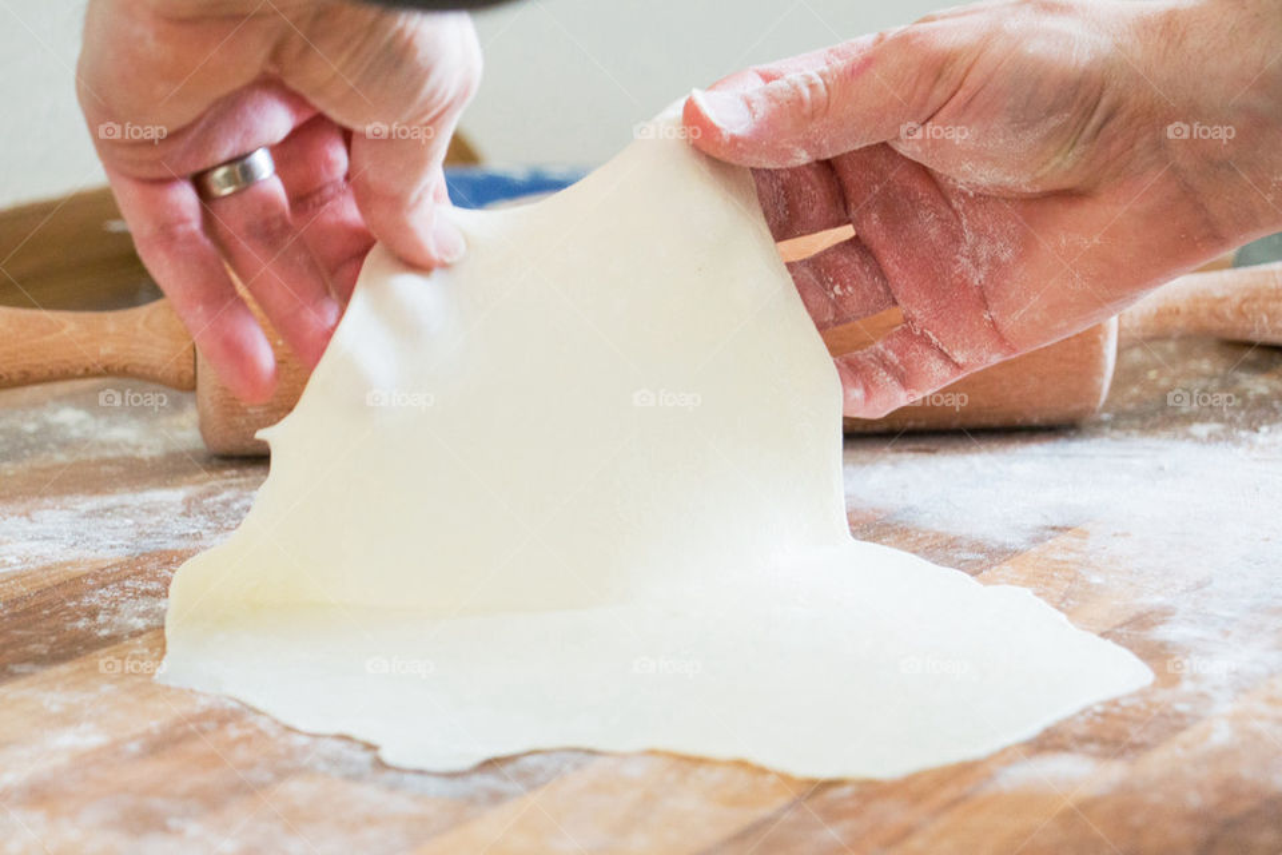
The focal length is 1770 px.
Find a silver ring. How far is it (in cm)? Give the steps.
Position in the image: (235, 174)
Endpoints: (196, 190), (274, 160)
Size in pixels = √((274 − 196)² + (190 − 160)²) = 84 px
True size ≈ 2.2 cm
Depth = focal length × true size / size in pixels = 1770 × 2.2 / 84 = 46.4 cm
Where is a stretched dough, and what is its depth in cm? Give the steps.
Position in the image: (604, 521)
Endpoints: (270, 441), (1145, 668)
Size in pixels = √((1145 − 270)² + (668 − 441)²) = 904 px
True size ≈ 22.3 cm
Depth = focal length × true size / size in pixels = 1770 × 22.3 / 904 = 43.7 cm
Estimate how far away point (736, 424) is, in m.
0.451
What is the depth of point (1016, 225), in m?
0.502
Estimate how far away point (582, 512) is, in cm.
43.5
